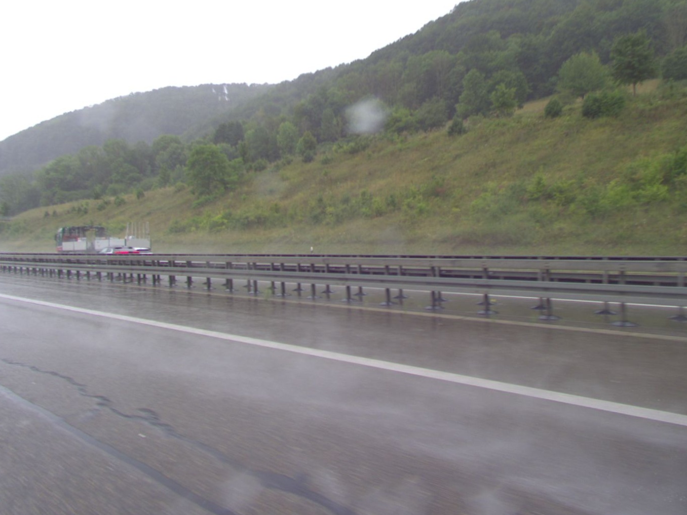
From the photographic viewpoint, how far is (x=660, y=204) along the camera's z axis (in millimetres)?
31575

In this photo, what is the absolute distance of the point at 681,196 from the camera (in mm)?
30280

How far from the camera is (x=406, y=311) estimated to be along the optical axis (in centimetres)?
1171

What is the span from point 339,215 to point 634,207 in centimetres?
2503

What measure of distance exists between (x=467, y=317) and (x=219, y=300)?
7479mm

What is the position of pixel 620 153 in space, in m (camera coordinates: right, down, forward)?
(22.99, -8.43, 41.89)

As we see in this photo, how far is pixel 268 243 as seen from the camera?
50.6m

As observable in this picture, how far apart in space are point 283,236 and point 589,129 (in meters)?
31.9

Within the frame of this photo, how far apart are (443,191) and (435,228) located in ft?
23.7

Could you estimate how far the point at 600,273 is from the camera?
11.1 meters

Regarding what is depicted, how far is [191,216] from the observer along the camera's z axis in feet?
250

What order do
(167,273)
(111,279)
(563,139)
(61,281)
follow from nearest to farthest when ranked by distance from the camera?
1. (167,273)
2. (111,279)
3. (61,281)
4. (563,139)

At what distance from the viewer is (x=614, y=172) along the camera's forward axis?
1547 inches

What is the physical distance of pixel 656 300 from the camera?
28.0ft

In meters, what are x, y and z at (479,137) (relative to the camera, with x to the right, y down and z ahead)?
(16.14, -13.88, 59.81)

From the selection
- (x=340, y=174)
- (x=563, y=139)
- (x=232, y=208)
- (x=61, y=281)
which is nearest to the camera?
(x=61, y=281)

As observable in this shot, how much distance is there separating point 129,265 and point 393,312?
17.5 metres

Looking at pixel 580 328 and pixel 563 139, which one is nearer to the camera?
pixel 580 328

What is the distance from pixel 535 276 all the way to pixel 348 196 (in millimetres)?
42261

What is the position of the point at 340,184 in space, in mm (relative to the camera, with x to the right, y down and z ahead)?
(-426, -9081, 64072)

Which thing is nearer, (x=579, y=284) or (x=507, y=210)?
(x=579, y=284)

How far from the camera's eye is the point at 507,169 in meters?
47.0

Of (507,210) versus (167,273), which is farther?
(507,210)
